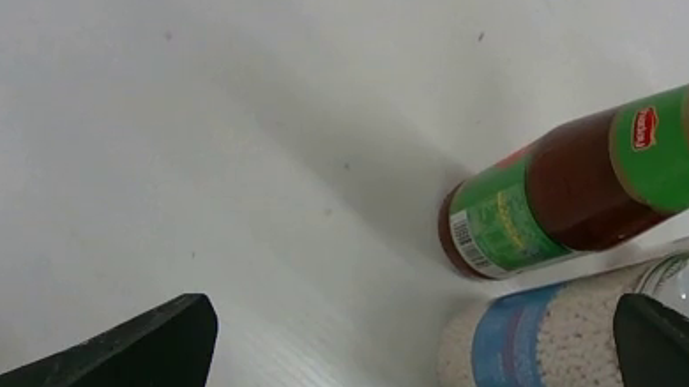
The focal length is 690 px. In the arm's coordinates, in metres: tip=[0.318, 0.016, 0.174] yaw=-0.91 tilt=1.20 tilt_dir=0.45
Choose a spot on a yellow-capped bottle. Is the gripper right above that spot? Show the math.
Yellow-capped bottle: pixel (610, 172)
Where the gripper would land: (245, 365)
Offset right in the image ~ 0.089 m
Offset up in the image ~ 0.057 m
Image right, in the arm's axes = (cos(yaw), sin(yaw)) = (cos(-0.91), sin(-0.91)) = (0.614, -0.790)
Image up, in the arm's axes = (-sin(yaw), cos(yaw)) = (0.790, 0.614)
Move = offset right * image right + offset up * image up = 0.089 * (0.614, -0.790) + 0.057 * (0.790, 0.614) = (0.100, -0.035) m
Target = tip + move = (0.318, 0.016) + (0.100, -0.035) = (0.418, -0.019) m
Length of the move = sqrt(0.100**2 + (-0.035)**2) = 0.106 m
Lined up (within 0.02 m)? 0.106 >= 0.02, so no
